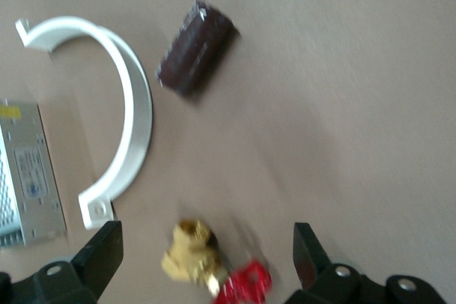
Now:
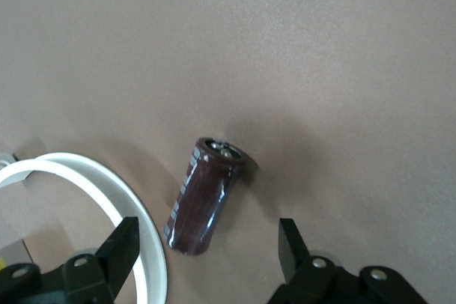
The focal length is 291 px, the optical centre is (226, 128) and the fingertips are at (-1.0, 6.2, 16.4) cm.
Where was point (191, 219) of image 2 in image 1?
[180, 58]
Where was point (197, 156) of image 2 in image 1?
[193, 7]
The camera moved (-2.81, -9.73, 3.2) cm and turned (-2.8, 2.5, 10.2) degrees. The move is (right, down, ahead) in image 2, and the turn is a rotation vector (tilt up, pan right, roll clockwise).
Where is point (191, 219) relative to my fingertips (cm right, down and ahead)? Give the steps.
In image 1: (180, 58)
Lens distortion: small
Corrected for the turn = (180, 58) rotated by (2.8, -2.5, -10.2) degrees = (153, 53)
Disparity in y = 53 - 219 = -166 px
Pixels from centre = 53 - 128 = -75 px
Depth = (focal length * move down - pixels from centre * move ahead) / disparity = (291 * (-9.73) - (-75) * 3.2) / (-166) = (-2831.43 - (-240)) / (-166) = -2591.43 / (-166) = 15.6 cm
Right of the camera = (x - centre x) * depth / focal length = (191 - 226) * 15.6 / 291 = -1.9 cm
Down from the camera = (y - centre y) * depth / focal length = (219 - 128) * 15.6 / 291 = 4.9 cm
Offset = (right, down, depth) - fingertips = (-1.9, 4.9, 15.6) - (-1.0, 6.2, 16.4) = (-0.9, -1.3, -0.8) cm
Between the fingers? maybe
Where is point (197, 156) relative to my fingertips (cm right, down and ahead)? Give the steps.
In image 1: (193, 7)
Lens distortion: small
Corrected for the turn = (193, 7) rotated by (2.8, -2.5, -10.2) degrees = (156, -2)
Disparity in y = -2 - 156 = -158 px
Pixels from centre = -2 - 128 = -130 px
Depth = (focal length * move down - pixels from centre * move ahead) / disparity = (291 * (-9.73) - (-130) * 3.2) / (-158) = (-2831.43 - (-416)) / (-158) = -2415.43 / (-158) = 15.3 cm
Right of the camera = (x - centre x) * depth / focal length = (197 - 226) * 15.3 / 291 = -1.5 cm
Down from the camera = (y - centre y) * depth / focal length = (156 - 128) * 15.3 / 291 = 1.5 cm
Offset = (right, down, depth) - fingertips = (-1.5, 1.5, 15.3) - (-1.0, 6.2, 16.4) = (-0.5, -4.7, -1.1) cm
Between the fingers? no
